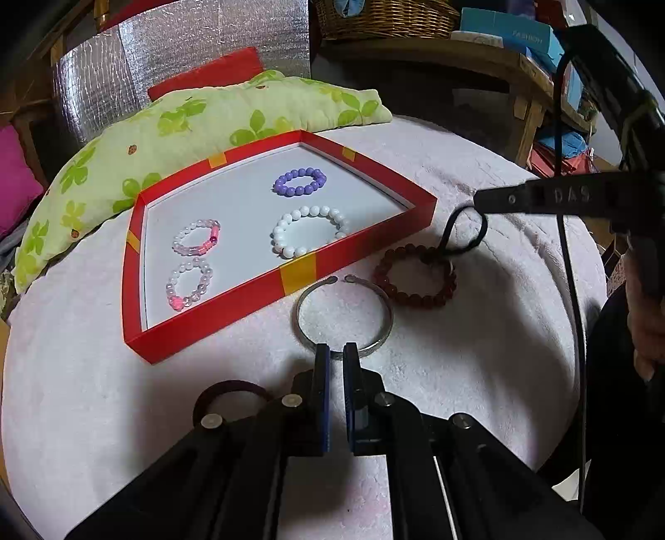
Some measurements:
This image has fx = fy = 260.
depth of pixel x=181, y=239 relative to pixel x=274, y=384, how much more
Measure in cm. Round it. Roughly 8 centimeters
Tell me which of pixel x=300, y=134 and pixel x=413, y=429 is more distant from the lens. Pixel x=300, y=134
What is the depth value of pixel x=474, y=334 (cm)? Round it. Roughly 15 centimeters
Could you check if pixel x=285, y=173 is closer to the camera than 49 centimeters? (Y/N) Y
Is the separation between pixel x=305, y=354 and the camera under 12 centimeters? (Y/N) N
